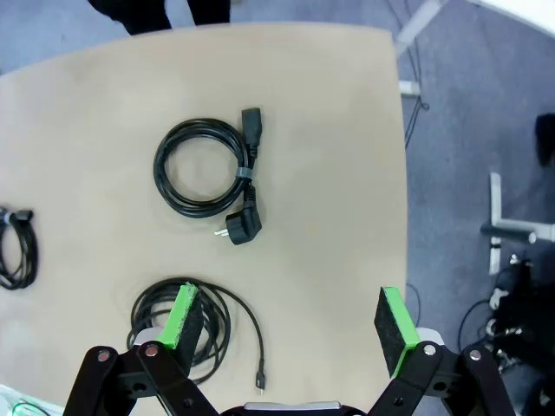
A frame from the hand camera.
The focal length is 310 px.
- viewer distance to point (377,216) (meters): 0.39
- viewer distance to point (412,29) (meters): 0.71
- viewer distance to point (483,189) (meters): 1.29
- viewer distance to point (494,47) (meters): 1.24
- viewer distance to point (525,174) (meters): 1.28
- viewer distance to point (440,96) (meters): 1.26
